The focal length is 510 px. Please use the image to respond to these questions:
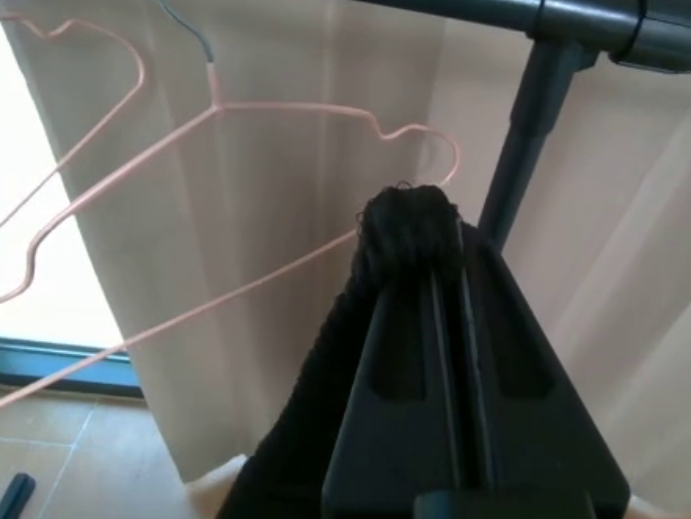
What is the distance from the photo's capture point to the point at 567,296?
26.52 inches

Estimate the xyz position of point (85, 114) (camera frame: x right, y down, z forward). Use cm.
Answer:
(-26.8, -15.1, 56.2)

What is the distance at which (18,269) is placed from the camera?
121.2 centimetres

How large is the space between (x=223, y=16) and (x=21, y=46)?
20.0 centimetres

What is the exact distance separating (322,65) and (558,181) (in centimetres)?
28.8

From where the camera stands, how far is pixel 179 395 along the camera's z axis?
0.96 m

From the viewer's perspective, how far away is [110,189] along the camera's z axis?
0.63 metres

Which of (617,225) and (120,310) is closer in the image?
(617,225)

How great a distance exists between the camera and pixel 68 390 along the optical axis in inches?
54.00

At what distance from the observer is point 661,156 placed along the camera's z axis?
0.51 metres

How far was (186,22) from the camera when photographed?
18.45 inches

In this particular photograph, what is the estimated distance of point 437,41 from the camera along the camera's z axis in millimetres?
459

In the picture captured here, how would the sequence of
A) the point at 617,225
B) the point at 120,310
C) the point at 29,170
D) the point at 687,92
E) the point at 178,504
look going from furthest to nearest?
the point at 178,504
the point at 29,170
the point at 120,310
the point at 617,225
the point at 687,92

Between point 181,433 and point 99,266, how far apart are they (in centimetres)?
47.3

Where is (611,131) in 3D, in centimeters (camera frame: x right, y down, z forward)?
(27.7, -13.3, 50.2)

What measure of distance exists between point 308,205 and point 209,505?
34.90 inches

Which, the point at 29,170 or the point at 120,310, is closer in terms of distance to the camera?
the point at 120,310

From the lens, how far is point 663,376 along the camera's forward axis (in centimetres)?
78.0

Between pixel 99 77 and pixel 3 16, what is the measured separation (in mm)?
83

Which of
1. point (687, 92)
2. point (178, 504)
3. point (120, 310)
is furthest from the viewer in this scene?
point (178, 504)

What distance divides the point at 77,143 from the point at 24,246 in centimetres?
68.4

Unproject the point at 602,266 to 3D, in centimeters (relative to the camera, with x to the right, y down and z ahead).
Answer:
(33.5, 0.9, 63.2)
